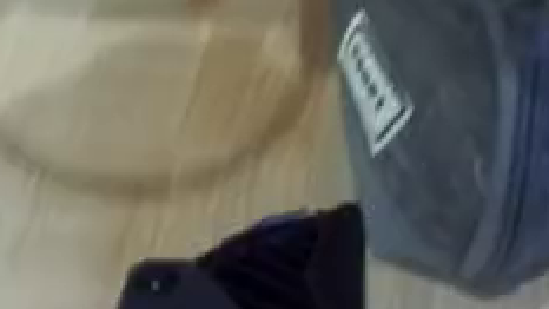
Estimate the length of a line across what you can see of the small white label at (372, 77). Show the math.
Physical span ≈ 3.8 cm
Opposite edges: (352, 19), (394, 139)
Apparent span = √((394 − 352)² + (139 − 19)²) = 127 px
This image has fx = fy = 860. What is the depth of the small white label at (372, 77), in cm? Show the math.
Distance from the camera = focal length × physical span ÷ apparent span = 860 × 3.8 ÷ 127 = 25.7 cm
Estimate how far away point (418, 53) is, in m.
0.225
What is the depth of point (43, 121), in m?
0.295
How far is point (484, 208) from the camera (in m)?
0.219
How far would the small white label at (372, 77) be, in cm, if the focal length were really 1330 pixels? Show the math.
Distance from the camera = focal length × physical span ÷ apparent span = 1330 × 3.8 ÷ 127 = 39.8 cm
